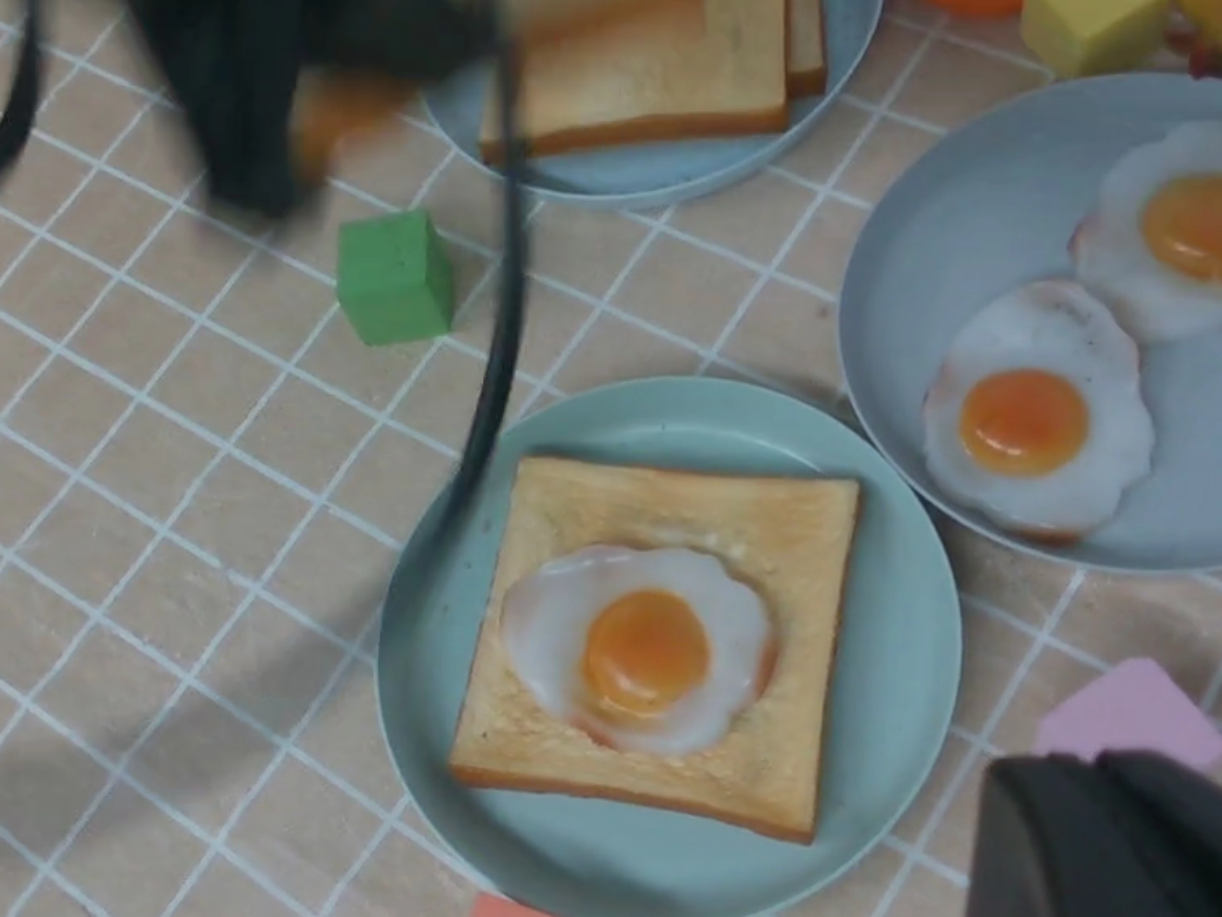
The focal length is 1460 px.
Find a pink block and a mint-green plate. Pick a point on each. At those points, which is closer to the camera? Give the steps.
Pink block: pixel (1129, 710), depth: about 40.7 cm
Mint-green plate: pixel (647, 872), depth: about 45.4 cm
Comparison: 40.7 < 45.4
Closer to the camera: pink block
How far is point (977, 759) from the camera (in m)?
0.44
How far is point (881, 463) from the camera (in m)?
0.47
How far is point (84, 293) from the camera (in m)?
0.62
